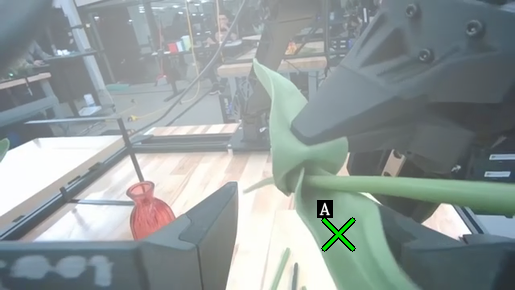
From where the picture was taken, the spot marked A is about 9 centimetres away.
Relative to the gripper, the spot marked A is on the right.
